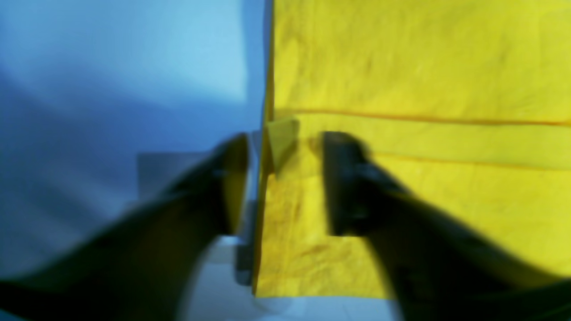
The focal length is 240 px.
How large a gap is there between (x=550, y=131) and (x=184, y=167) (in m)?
0.23

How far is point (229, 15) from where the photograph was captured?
0.440ft

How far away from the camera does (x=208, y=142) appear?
0.15 meters

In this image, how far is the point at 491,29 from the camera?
139mm

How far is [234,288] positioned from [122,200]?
0.323ft

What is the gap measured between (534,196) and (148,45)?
264mm

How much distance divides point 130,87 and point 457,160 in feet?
0.69

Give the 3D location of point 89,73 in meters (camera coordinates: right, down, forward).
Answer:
(-0.118, -0.053, 0.141)

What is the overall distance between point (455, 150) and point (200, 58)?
0.17 metres

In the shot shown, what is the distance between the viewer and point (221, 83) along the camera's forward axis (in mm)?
142

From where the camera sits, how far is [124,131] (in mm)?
149

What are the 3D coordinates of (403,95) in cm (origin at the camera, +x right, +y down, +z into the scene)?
(7.0, -4.2, 14.9)

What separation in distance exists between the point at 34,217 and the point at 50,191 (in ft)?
0.08

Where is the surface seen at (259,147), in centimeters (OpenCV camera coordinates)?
(-1.9, -0.9, 14.8)

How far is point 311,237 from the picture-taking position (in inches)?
6.20

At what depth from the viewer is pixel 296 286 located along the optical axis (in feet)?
0.56

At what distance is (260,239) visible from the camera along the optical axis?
16.2cm

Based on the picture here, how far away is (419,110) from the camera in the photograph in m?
0.15
